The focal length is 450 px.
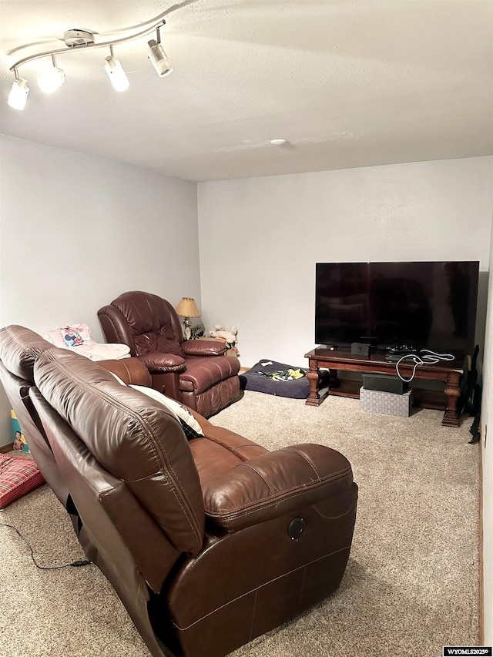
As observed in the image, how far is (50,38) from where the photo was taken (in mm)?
1874

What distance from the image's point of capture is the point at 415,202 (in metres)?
4.52

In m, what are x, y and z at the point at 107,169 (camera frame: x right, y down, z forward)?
(-1.32, -1.51, 4.31)

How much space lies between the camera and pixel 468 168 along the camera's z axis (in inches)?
167

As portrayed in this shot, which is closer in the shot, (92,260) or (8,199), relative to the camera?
(8,199)

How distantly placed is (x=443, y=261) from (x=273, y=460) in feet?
10.7

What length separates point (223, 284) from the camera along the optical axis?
18.9 ft

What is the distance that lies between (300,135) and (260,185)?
6.33 feet

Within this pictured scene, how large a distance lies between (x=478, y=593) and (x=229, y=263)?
4.37m

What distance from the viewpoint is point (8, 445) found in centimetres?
353

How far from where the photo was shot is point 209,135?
11.1ft

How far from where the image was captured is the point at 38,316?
3736 mm

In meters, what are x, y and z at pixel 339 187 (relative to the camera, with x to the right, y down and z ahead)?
(1.00, -1.52, 4.88)

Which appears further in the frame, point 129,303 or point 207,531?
point 129,303

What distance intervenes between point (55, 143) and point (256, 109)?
1834 millimetres

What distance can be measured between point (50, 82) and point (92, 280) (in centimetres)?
245

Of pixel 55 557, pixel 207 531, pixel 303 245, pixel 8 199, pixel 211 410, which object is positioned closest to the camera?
pixel 207 531

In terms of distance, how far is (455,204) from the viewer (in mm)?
4355

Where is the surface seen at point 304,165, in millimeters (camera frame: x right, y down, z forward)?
(591, -1660, 4598)

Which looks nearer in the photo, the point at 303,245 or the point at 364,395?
the point at 364,395

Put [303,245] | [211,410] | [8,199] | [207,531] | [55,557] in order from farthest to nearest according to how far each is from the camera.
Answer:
[303,245] > [211,410] > [8,199] > [55,557] > [207,531]

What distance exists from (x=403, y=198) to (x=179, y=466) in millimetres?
4114

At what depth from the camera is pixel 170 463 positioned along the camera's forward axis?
4.13 feet
